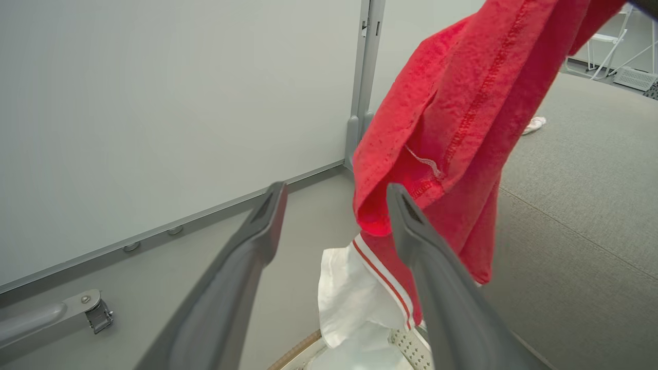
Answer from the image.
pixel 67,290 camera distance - 0.501 meters
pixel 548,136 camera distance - 0.427 meters
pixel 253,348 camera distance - 0.457 meters
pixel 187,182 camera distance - 0.573 meters
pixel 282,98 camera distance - 0.602 meters
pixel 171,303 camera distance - 0.506 meters
